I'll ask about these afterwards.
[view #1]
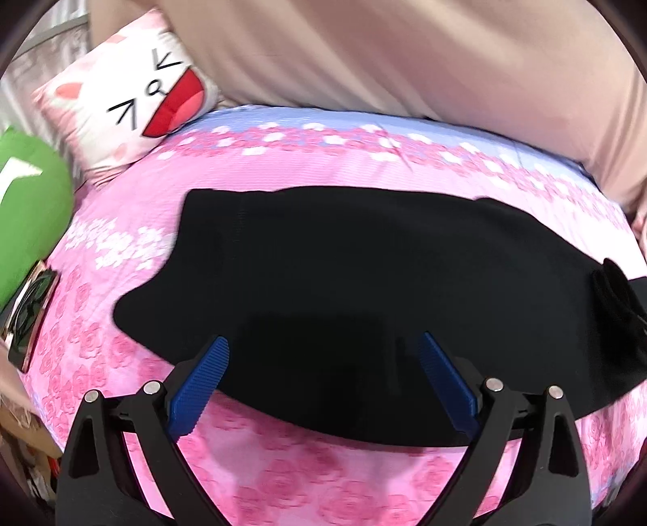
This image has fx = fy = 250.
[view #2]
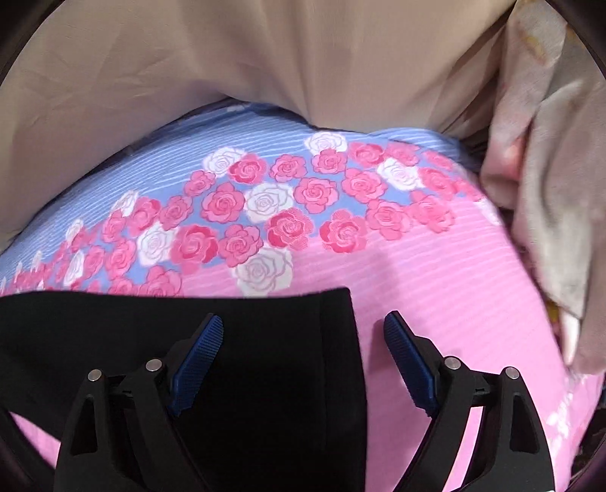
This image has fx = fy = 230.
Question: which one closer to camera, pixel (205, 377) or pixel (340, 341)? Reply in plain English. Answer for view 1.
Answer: Pixel (205, 377) is closer.

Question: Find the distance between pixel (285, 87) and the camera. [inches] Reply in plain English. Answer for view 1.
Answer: Depth: 16.7 inches.

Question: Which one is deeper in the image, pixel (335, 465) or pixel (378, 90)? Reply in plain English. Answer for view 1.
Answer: Looks like pixel (378, 90).

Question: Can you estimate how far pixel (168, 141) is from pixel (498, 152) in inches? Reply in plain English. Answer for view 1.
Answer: Roughly 27.6 inches.

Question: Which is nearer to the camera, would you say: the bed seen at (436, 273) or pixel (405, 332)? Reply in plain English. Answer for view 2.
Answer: Closer: pixel (405, 332)

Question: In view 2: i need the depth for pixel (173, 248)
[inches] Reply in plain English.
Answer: 5.7 inches from the camera.

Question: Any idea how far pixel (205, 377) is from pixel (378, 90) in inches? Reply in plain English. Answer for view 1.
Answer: The distance is about 20.2 inches.

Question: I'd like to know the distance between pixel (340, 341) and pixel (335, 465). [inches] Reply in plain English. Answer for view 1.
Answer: Estimated: 3.2 inches.

